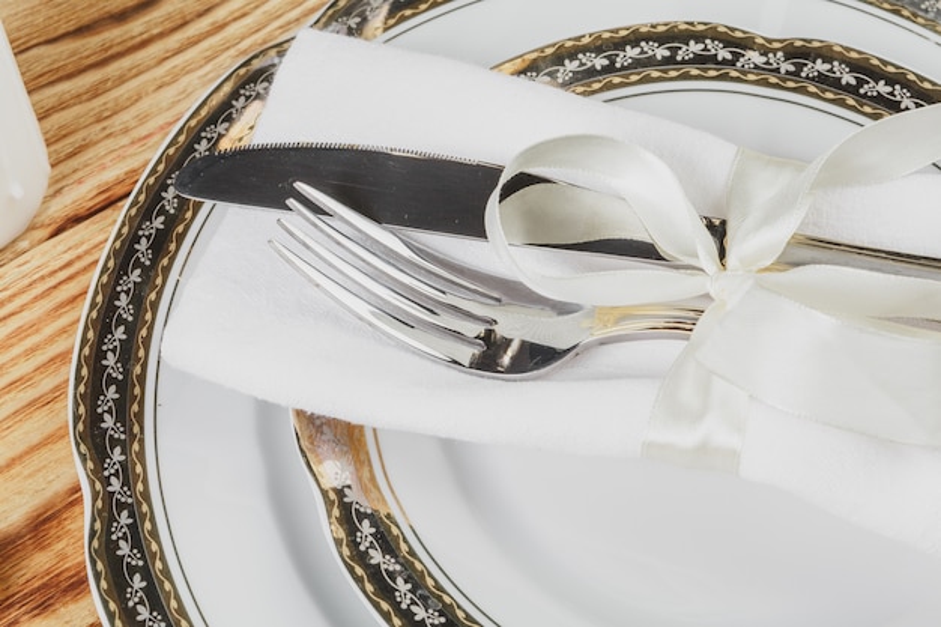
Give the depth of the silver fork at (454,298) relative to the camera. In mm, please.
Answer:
350 millimetres.
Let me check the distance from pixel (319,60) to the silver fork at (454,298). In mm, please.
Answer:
77 millimetres.
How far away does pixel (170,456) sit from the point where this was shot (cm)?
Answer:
36.2 centimetres.
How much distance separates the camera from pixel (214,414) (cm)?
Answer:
36.6 centimetres.
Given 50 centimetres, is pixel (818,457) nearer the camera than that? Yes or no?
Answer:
Yes.
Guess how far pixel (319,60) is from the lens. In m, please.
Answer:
0.388 metres.
